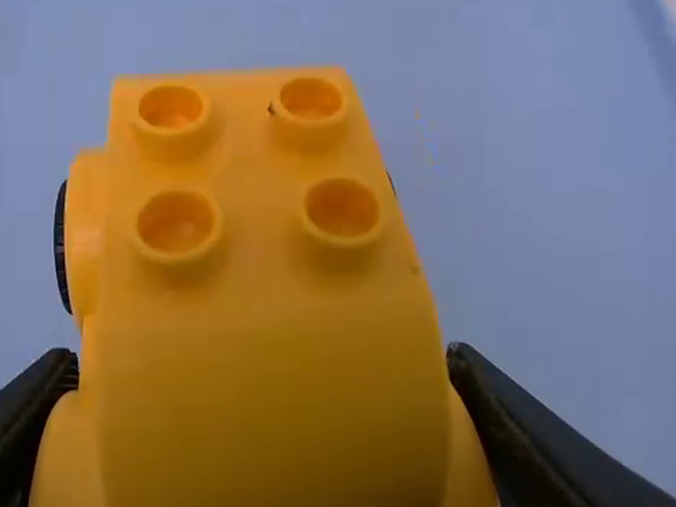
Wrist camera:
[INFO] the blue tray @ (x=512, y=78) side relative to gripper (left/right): right
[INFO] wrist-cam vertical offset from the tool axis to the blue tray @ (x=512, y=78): 0.8 cm up
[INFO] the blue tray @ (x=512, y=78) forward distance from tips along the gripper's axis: 15.0 cm
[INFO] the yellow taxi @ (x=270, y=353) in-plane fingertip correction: 0.1 cm to the right / 2.7 cm up
